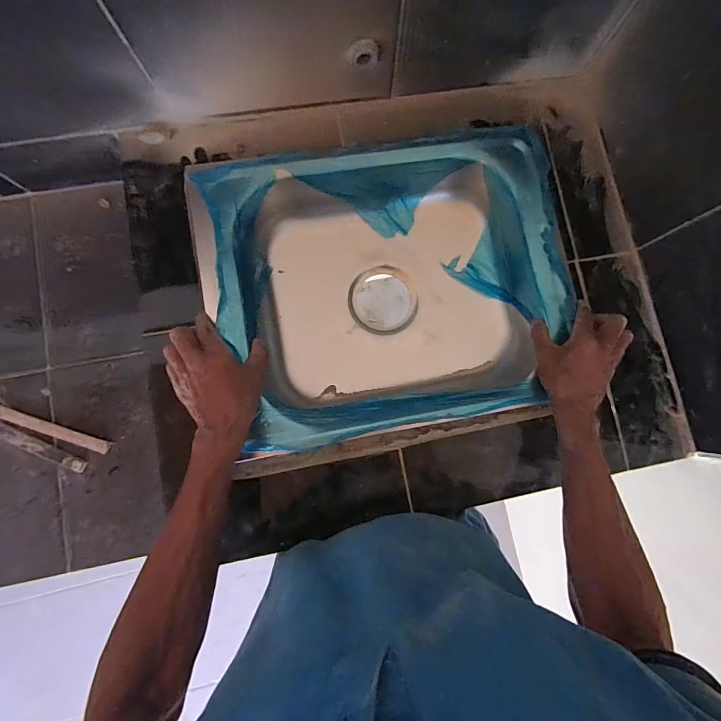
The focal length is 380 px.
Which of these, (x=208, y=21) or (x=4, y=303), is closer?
(x=208, y=21)

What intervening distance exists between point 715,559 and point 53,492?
0.964 m

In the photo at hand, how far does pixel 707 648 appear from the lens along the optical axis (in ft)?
1.595

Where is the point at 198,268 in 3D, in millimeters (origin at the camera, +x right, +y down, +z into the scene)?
(-207, -120, 505)

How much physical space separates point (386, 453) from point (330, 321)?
0.777 ft

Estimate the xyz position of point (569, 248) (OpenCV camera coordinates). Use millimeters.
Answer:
(305, -163, 532)

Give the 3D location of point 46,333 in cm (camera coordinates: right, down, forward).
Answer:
(-48.2, -4.2, 62.0)

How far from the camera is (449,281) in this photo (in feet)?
2.060

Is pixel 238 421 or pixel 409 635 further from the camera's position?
pixel 238 421

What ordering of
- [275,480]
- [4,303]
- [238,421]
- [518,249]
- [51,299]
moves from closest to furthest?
[238,421] < [275,480] < [518,249] < [51,299] < [4,303]

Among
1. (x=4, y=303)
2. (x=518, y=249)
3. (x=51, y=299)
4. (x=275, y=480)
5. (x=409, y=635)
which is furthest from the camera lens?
(x=4, y=303)

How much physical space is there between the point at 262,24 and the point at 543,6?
37.5cm

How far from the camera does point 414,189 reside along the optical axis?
604mm

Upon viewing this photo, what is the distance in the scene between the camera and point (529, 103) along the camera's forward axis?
21.78 inches

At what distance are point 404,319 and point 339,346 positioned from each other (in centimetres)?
11.8

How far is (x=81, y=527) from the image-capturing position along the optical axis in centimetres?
60.3

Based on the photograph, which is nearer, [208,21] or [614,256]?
[208,21]

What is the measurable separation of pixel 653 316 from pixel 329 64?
579mm

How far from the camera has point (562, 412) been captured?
1.473 feet

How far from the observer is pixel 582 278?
0.527 m

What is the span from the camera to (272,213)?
56.2 cm

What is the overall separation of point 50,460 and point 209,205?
45.2cm

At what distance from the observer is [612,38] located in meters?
0.487
